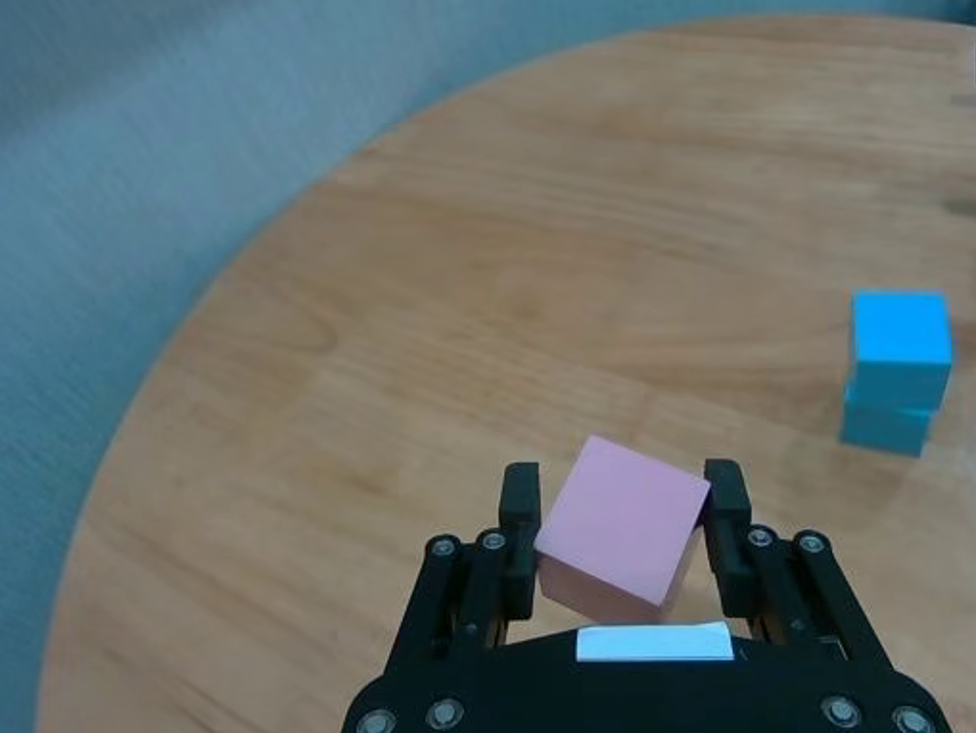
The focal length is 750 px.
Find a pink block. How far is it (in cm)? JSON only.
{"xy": [614, 536], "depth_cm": 16.0}
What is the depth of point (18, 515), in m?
0.433
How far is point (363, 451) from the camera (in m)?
0.342
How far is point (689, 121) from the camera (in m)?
0.451
